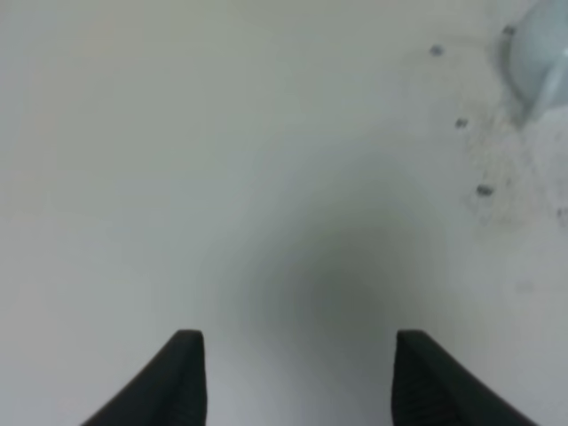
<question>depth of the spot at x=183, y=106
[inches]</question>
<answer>roughly 18.2 inches</answer>
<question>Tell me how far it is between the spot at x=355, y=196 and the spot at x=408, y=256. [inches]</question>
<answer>roughly 2.4 inches</answer>
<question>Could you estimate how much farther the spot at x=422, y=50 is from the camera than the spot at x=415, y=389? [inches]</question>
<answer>roughly 14.2 inches</answer>
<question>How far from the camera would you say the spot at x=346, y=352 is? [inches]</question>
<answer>roughly 14.6 inches</answer>
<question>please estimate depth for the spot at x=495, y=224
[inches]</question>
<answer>roughly 15.6 inches</answer>
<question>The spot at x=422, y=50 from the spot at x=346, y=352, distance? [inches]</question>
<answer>roughly 10.4 inches</answer>
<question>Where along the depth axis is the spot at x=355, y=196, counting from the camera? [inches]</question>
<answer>roughly 16.3 inches</answer>
